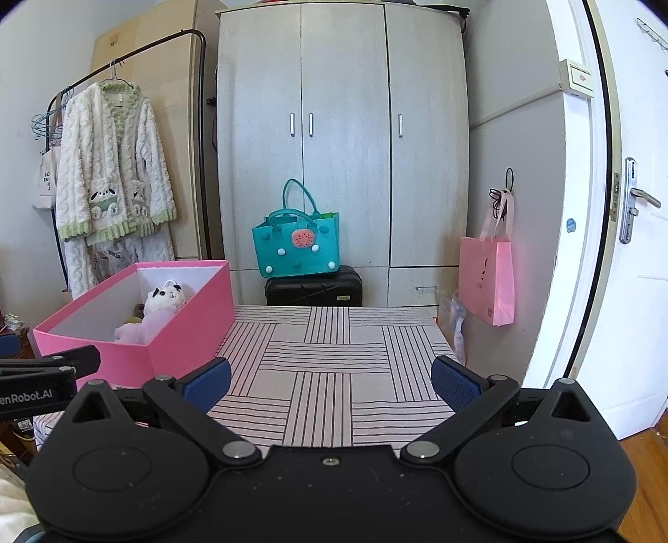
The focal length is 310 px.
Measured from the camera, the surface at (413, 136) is forty-five inches away.
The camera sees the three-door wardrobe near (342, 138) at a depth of forty-five inches.
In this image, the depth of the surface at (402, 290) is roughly fifty-four inches.
